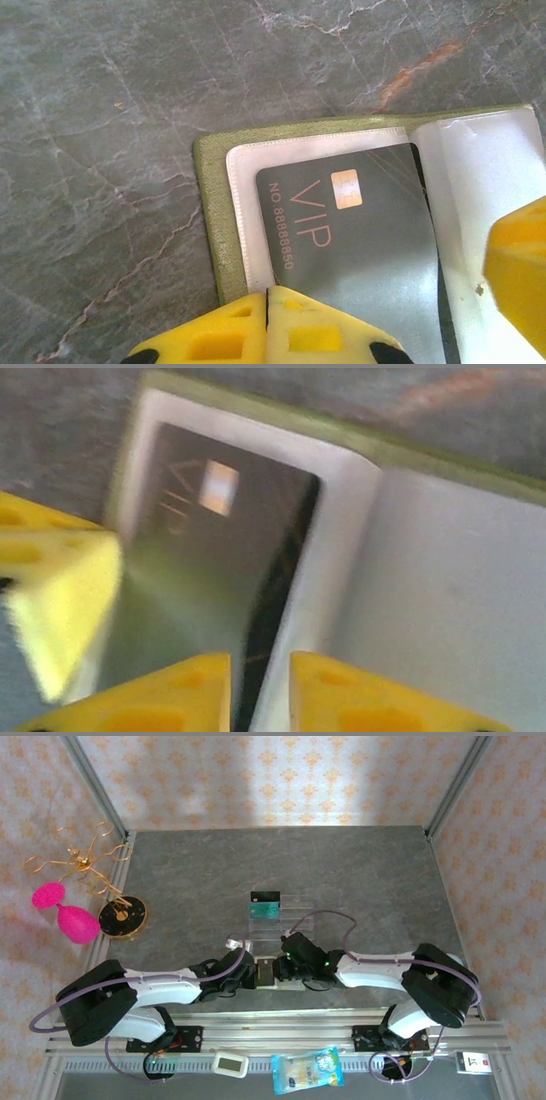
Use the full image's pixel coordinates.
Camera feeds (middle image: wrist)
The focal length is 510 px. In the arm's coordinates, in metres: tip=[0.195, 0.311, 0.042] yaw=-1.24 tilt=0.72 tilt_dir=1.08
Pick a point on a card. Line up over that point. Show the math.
Card: at (216, 553)
Going straight down, the gripper lands at: (307, 652)
Gap right in the picture ≈ -0.024 m
Gap up in the picture ≈ 0.020 m
Picture right, in the arm's axes = (cos(yaw), sin(yaw)) = (cos(-1.24), sin(-1.24)) = (0.325, -0.946)
Picture up, in the arm's axes = (-sin(yaw), cos(yaw)) = (0.946, 0.325)
Move = gap right × picture right + gap up × picture up = -0.024 × (0.325, -0.946) + 0.020 × (0.946, 0.325) = (0.011, 0.029) m
New position = tip + move = (0.195, 0.311) + (0.011, 0.029) = (0.206, 0.340) m
Length of the move = √(0.011² + 0.029²) = 0.031 m
Lined up before moving (within 0.02 m)? 0.031 ≥ 0.02, so no
